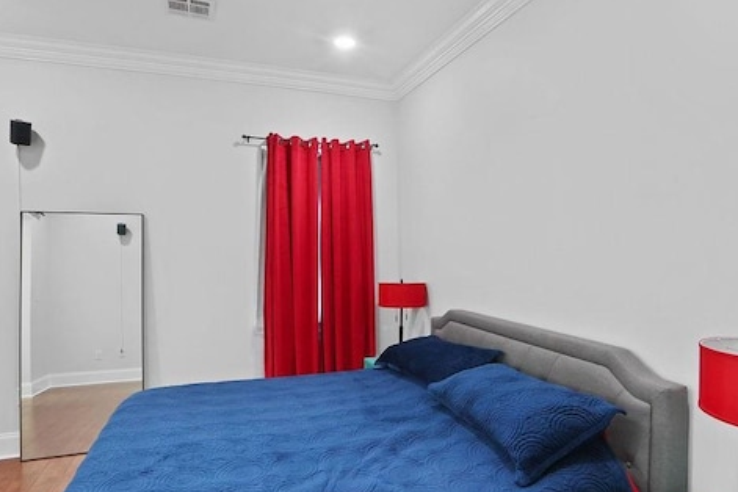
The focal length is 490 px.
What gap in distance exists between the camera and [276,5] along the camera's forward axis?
2962 mm

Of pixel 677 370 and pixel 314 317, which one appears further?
pixel 314 317

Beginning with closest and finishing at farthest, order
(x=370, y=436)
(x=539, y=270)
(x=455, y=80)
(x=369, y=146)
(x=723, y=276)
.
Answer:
(x=723, y=276)
(x=370, y=436)
(x=539, y=270)
(x=455, y=80)
(x=369, y=146)

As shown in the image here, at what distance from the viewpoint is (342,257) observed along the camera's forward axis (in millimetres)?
3999

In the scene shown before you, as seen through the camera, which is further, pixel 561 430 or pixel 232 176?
pixel 232 176

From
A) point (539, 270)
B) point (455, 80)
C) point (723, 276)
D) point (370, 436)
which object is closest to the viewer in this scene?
point (723, 276)

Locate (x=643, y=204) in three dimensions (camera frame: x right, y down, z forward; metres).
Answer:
(1.09, -0.16, 1.92)

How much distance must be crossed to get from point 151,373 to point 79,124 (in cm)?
185

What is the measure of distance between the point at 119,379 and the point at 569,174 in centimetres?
334

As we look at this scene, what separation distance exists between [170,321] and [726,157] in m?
3.52

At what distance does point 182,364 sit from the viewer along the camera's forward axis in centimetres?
373

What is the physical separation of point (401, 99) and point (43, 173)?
8.94 ft

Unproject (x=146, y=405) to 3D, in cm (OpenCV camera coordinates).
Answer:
(-112, 80, 249)

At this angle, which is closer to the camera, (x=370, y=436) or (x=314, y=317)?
(x=370, y=436)

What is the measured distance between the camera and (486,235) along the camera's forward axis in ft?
9.76

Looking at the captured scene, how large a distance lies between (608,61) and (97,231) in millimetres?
3388

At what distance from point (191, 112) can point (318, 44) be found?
1114mm

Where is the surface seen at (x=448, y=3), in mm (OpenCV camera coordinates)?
(470, -1403, 2902)

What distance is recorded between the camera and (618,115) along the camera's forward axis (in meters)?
2.05

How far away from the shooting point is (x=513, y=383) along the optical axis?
2.02 metres

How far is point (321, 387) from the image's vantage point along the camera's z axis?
9.05 ft

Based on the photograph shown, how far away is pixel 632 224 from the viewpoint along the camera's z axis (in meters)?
1.97

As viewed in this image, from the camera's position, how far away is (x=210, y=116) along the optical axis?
3860 millimetres
